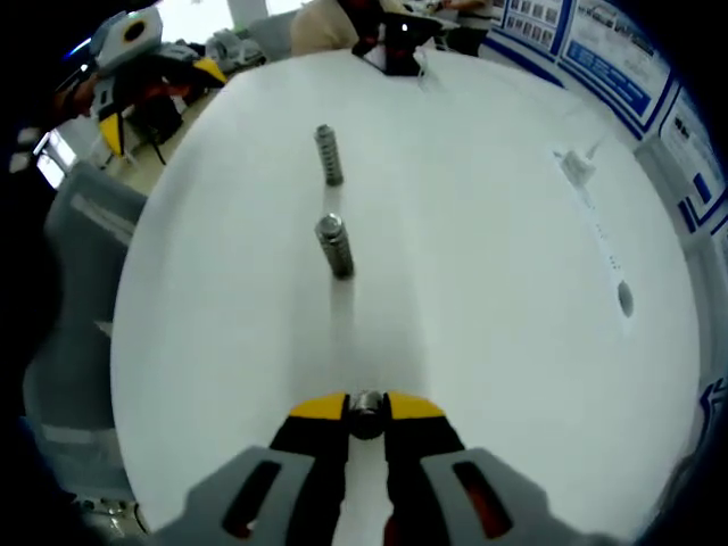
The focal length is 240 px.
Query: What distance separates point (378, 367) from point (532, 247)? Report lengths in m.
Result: 0.163 m or so.
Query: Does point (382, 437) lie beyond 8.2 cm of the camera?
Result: Yes.
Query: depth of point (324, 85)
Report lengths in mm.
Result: Roughly 286 mm from the viewpoint.
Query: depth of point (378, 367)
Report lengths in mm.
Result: It's roughly 143 mm from the lens.
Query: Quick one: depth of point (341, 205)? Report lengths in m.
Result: Looks like 0.188 m.
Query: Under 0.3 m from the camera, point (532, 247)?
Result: Yes.
